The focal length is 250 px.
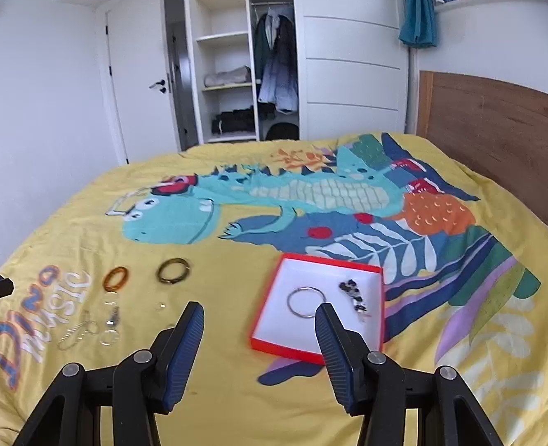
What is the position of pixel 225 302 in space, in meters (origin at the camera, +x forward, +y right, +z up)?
(0.456, -0.090, -0.148)

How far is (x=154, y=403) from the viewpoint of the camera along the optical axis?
0.055 metres

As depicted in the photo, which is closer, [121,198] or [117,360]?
[117,360]

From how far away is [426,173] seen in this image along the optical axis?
765mm

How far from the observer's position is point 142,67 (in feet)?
5.317

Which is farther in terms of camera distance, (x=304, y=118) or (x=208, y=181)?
(x=304, y=118)

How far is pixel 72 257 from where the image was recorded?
22.41 inches

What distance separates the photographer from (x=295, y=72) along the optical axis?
1.425 meters

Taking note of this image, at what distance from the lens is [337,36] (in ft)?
4.054

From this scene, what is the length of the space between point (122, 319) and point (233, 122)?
5.187 feet

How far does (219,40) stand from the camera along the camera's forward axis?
1.424m

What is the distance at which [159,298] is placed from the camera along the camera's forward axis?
467 mm

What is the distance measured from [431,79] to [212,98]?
1494 mm

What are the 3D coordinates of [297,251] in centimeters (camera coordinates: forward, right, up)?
(56.7, 5.3, -6.3)

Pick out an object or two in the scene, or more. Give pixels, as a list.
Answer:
- chain necklace [78, 333]

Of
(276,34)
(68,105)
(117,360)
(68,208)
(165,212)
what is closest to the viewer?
(117,360)

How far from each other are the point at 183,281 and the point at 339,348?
1.586ft

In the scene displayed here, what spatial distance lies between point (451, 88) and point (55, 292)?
1722mm
